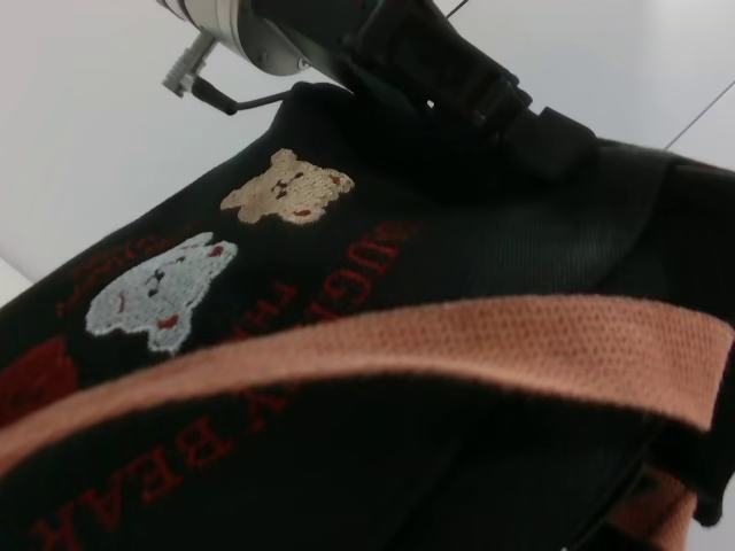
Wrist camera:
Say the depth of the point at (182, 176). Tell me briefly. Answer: It's about 86.2 centimetres away.
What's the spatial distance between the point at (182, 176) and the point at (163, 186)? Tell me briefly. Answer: ~2.5 centimetres
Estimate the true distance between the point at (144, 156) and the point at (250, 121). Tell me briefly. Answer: I'd say 13.7 centimetres.
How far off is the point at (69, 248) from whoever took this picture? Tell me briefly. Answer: 83.7 centimetres or so.
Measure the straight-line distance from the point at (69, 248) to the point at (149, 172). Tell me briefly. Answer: I get 13.1 centimetres.
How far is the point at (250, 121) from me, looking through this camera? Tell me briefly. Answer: 87.3 centimetres from the camera.
